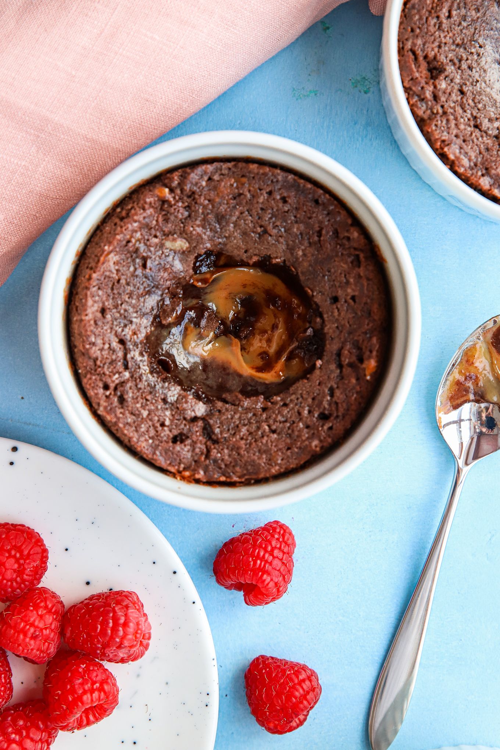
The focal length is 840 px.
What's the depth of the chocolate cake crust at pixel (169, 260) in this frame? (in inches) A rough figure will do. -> 8 in
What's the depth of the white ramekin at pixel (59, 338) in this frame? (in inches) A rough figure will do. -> 8 in
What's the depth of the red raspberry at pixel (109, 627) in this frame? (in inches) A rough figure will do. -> 9 in
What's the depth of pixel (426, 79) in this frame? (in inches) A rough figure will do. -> 8 in
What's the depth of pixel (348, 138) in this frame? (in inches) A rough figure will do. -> 9 in
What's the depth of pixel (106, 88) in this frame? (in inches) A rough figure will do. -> 8 in
